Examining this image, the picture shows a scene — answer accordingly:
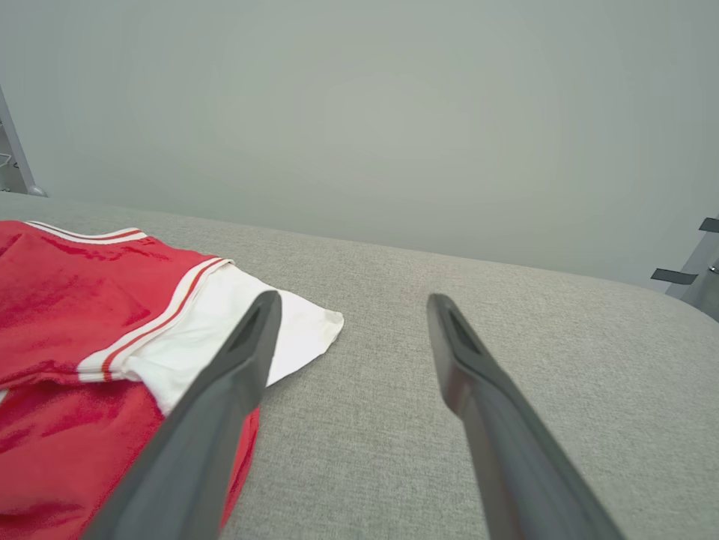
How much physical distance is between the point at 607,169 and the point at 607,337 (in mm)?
318

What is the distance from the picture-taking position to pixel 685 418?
0.805 feet

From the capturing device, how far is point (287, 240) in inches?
15.38

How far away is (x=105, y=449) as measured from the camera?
148 mm

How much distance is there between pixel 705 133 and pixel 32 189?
1.121 m

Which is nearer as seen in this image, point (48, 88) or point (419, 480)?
point (419, 480)

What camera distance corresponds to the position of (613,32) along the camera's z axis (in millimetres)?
433

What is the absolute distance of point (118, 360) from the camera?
0.571 ft

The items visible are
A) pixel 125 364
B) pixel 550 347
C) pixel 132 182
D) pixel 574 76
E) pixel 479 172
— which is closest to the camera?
pixel 125 364

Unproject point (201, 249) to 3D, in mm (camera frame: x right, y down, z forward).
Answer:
(-148, -19, 338)

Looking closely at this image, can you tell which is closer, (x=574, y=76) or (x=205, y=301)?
(x=205, y=301)

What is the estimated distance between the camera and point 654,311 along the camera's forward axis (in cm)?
36.3

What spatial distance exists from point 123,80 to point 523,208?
2.132 ft

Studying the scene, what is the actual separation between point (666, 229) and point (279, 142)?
1.943 ft

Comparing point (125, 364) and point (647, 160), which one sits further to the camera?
point (647, 160)

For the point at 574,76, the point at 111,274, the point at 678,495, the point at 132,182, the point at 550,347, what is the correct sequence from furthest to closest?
the point at 132,182
the point at 574,76
the point at 550,347
the point at 111,274
the point at 678,495

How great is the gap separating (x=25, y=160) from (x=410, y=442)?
873 mm

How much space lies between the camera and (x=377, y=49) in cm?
47.6

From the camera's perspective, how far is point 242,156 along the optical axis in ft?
1.920

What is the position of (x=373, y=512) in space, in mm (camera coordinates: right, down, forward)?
(6, 112, 169)

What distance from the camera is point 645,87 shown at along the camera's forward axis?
0.459 metres

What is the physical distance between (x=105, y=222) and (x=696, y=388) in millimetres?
541

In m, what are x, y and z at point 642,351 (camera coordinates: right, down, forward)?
(0.226, 0.065, 0.300)
